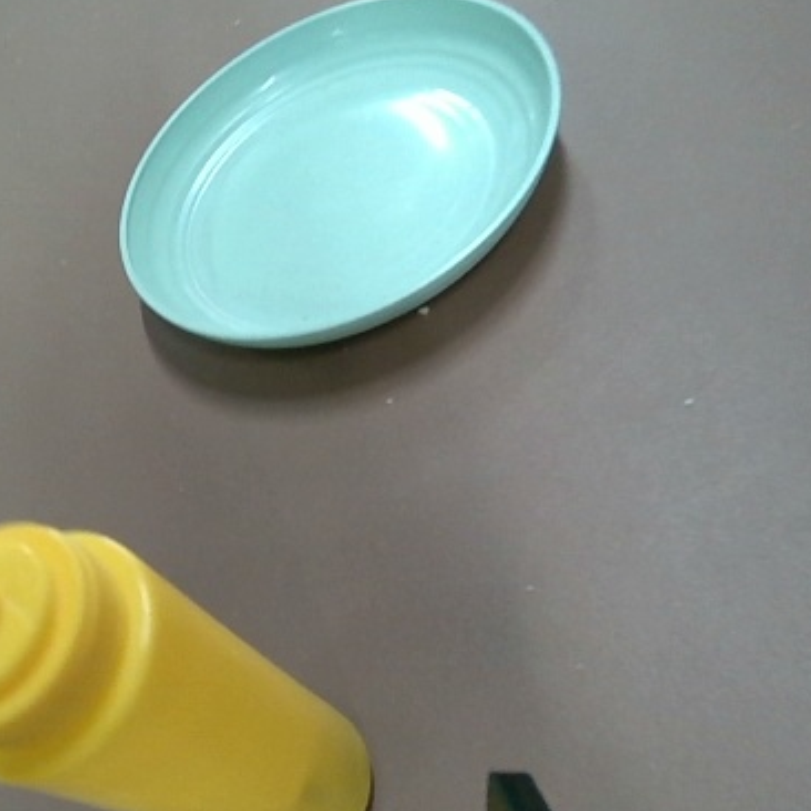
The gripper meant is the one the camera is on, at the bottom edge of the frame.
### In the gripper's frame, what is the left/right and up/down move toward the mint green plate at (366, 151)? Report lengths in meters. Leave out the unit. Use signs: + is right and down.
0.043, -0.179

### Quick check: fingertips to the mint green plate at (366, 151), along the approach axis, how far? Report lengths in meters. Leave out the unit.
0.242

